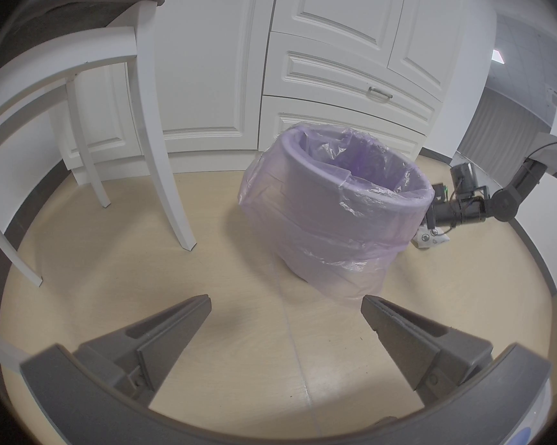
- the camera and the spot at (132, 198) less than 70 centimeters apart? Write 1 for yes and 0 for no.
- 1
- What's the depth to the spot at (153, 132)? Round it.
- Roughly 17 centimeters
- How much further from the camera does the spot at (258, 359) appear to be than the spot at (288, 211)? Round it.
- Roughly 4 centimeters
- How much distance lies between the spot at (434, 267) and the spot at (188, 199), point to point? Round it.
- Roughly 75 centimeters
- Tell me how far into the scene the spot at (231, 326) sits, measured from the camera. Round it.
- Roughly 25 centimeters
